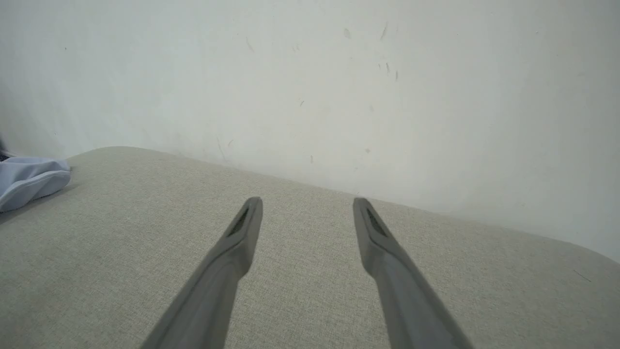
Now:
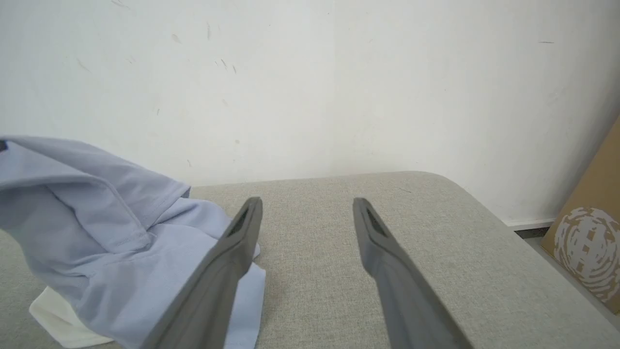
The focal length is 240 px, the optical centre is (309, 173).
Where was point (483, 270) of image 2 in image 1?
out of view
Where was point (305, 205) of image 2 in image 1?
[453, 255]
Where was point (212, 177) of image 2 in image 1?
[328, 178]
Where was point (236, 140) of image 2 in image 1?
[366, 149]
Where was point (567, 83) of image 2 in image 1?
out of view
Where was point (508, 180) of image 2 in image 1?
out of view
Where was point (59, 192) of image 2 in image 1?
moved
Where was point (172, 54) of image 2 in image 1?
[336, 49]
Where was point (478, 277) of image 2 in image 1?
out of view
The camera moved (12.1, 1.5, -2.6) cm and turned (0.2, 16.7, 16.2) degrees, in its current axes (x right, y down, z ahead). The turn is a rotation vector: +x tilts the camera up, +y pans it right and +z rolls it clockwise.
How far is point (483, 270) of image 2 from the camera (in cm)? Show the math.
Match in image 1: out of view, so can't triangulate
Depth by eye ≈ 26.9 cm
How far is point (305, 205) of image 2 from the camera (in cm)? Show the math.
Match in image 1: (453, 255)
Lens distortion: small
Without the rotation = (453, 255) rotated by (-0.2, -16.7, -16.2) degrees = (385, 217)
Disparity in x = 385 - 305 = 80 px
Pixels from centre = 385 - 309 = 76 px
Depth = (focal length × move right - pixels from centre × move ahead) / disparity = (240 × 12.1 - 76 × (-2.6)) / 80 = (2904 - (-197.6)) / 80 = 3101.6 / 80 = 38.8 cm
